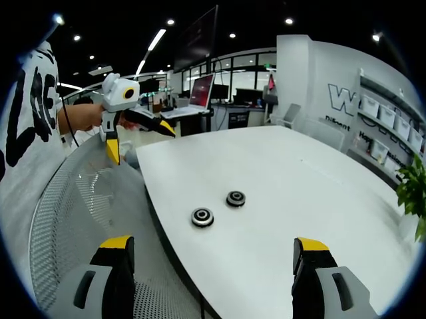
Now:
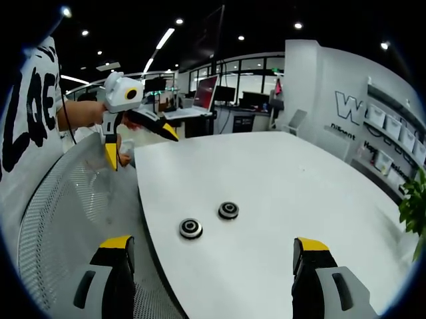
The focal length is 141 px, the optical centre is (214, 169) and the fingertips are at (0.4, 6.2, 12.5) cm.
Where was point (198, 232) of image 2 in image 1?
[209, 220]
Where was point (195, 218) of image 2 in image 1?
[206, 207]
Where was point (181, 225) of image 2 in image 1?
[193, 214]
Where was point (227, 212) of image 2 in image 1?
[235, 200]
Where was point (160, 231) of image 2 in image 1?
[171, 222]
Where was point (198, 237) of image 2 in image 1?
[209, 225]
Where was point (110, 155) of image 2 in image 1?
[112, 150]
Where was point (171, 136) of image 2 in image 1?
[169, 133]
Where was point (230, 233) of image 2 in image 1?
[239, 221]
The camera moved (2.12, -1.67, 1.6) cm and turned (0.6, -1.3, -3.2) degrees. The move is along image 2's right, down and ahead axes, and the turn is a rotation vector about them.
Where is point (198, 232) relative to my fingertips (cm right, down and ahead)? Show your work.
In image 1: (209, 220)
Lens distortion: too large to triangulate
Estimated depth ≈ 23.3 cm
Right of the camera ≈ -2.8 cm
Down from the camera ≈ 11.2 cm
From the fingertips = (right, down, depth) - fingertips = (-2.8, 11.2, 23.3) - (0.4, 6.2, 12.5) = (-3.2, 5.0, 10.8) cm
Between the fingers? no
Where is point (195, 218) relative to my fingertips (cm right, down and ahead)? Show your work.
In image 1: (206, 207)
Lens distortion: too large to triangulate
Estimated depth ≈ 27.9 cm
Right of the camera ≈ -3.9 cm
Down from the camera ≈ 10.3 cm
From the fingertips = (right, down, depth) - fingertips = (-3.9, 10.3, 27.9) - (0.4, 6.2, 12.5) = (-4.3, 4.1, 15.4) cm
Between the fingers? no
